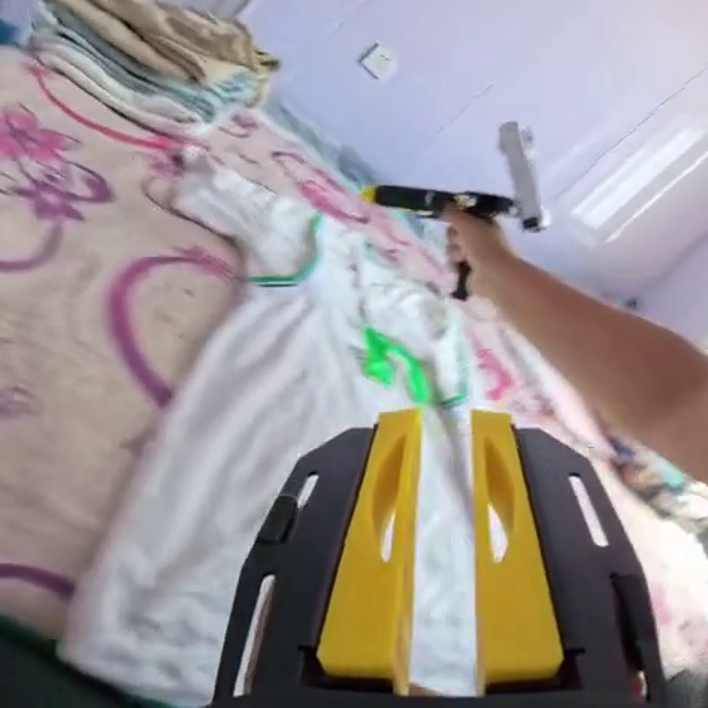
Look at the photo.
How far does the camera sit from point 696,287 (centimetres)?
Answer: 170.9 cm
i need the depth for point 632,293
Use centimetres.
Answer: 203.4 cm
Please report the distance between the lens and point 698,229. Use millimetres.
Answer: 1750 mm
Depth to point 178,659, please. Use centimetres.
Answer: 16.3 cm
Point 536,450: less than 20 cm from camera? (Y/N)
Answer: Y
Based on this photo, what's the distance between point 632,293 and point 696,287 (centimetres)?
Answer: 38.4 cm
